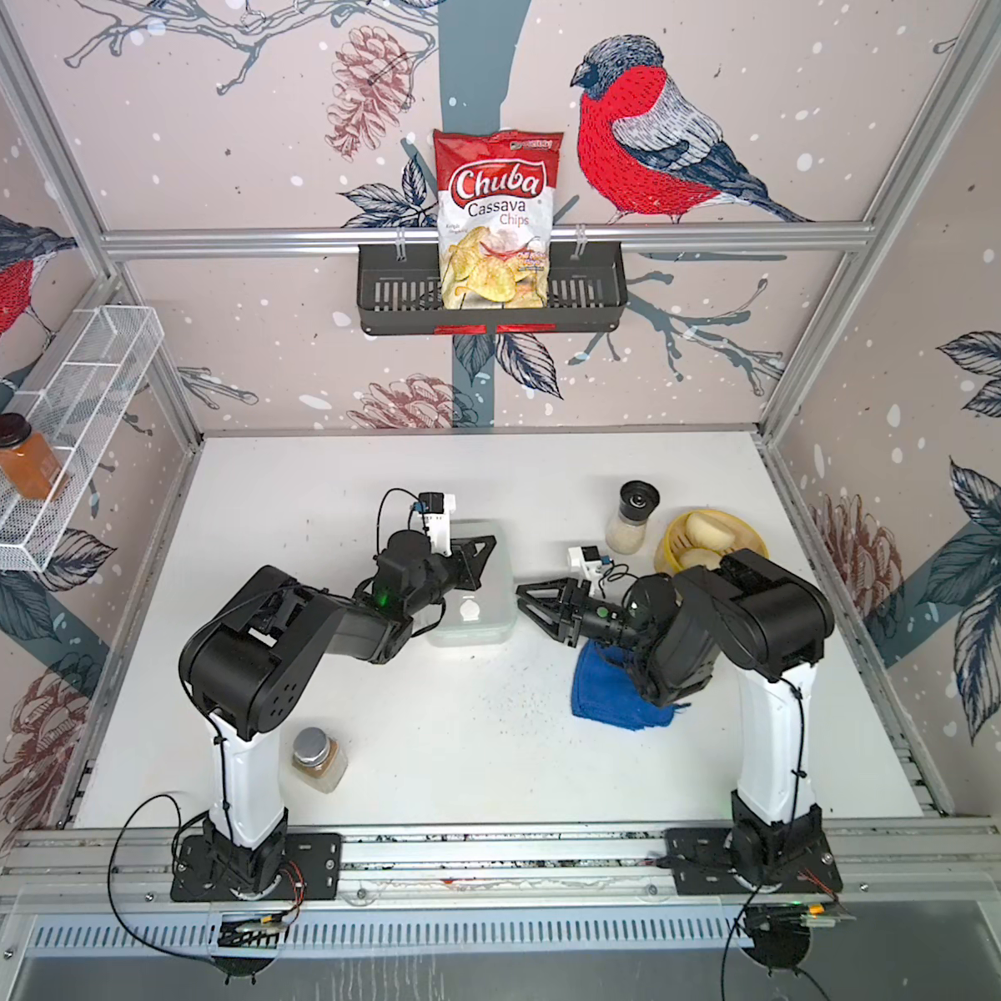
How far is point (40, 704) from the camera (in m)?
0.828
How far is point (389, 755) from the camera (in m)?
0.836
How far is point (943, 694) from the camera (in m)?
0.852
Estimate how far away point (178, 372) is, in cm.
116.9
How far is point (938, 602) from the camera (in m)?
0.857
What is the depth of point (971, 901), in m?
0.734
